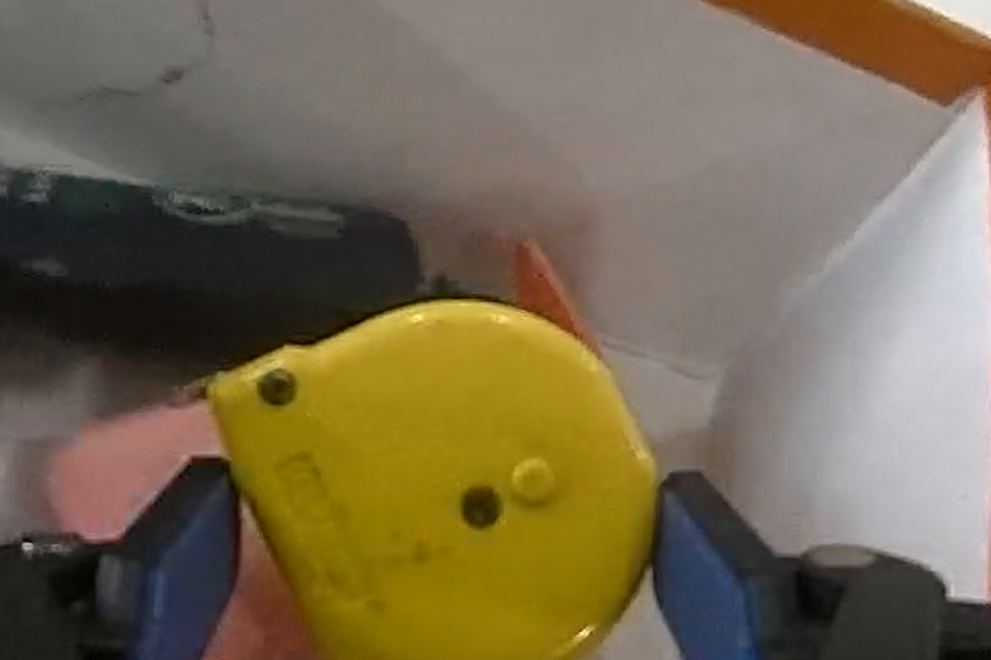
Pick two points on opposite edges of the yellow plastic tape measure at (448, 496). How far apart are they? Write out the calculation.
True size ≈ 4.5 cm
Edges: (286, 576), (627, 410)
Apparent size = √((627 - 286)² + (576 - 410)²) = 379 px
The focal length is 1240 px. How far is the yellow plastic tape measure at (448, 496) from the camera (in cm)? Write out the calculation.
Depth = focal length × true size / apparent size = 1240 × 4.5 / 379 = 14.7 cm
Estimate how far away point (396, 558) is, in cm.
13.9
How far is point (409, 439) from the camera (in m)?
0.14
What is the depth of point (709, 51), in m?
0.19
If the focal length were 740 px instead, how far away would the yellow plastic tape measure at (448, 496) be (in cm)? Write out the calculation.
Depth = focal length × true size / apparent size = 740 × 4.5 / 379 = 8.8 cm
